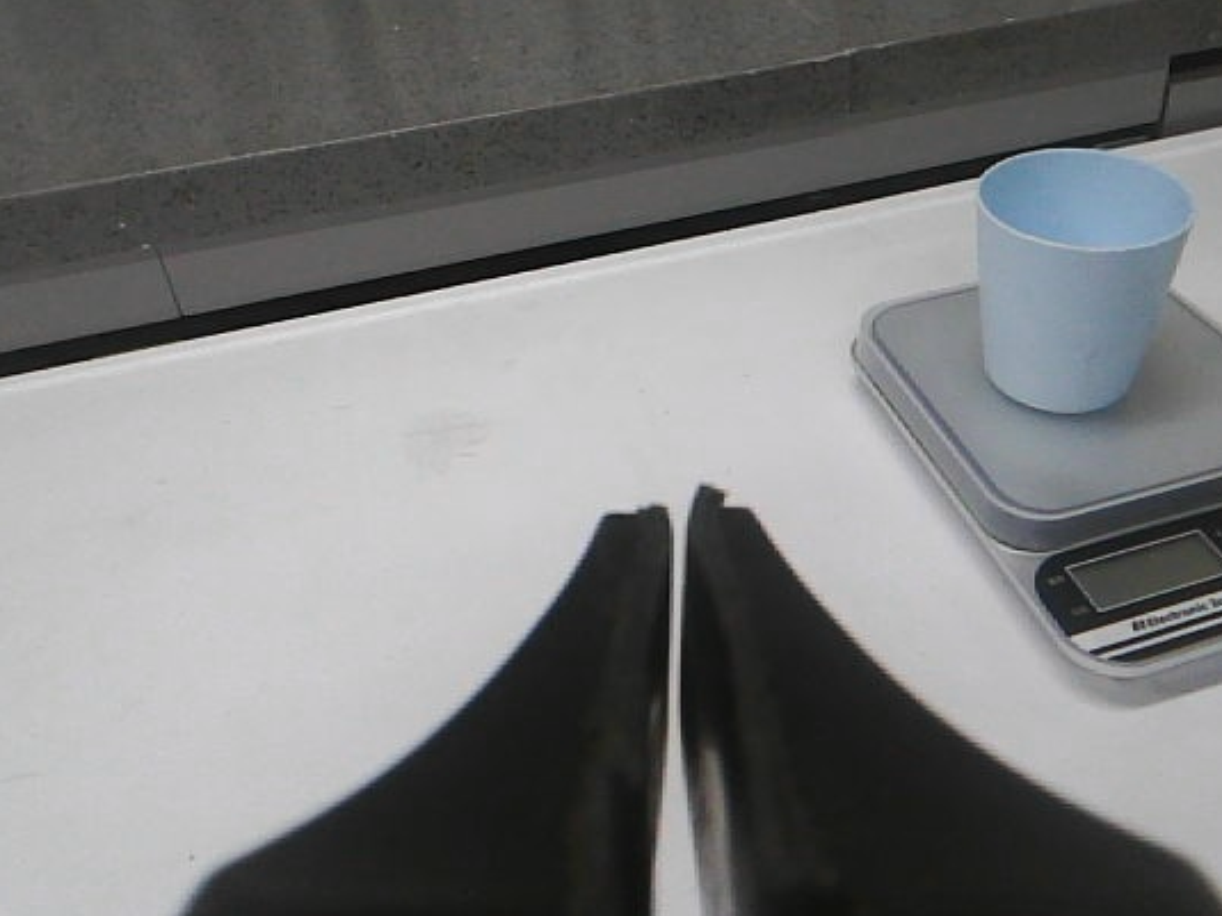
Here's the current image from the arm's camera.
What distance separates the scale at x=1179, y=524 from the camera in m?

around 0.409 m

What size is the cup at x=1083, y=227 along its longest edge in m?

around 0.101 m

